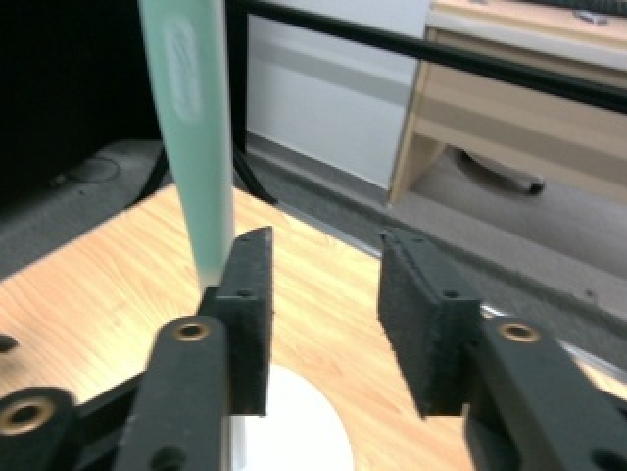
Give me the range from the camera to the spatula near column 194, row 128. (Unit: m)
Roughly 0.10 metres.
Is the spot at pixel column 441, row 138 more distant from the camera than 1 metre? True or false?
True
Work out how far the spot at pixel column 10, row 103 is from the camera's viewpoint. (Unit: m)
It's 1.27 metres away.
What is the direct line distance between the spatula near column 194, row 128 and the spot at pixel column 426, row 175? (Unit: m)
I get 1.90 metres.
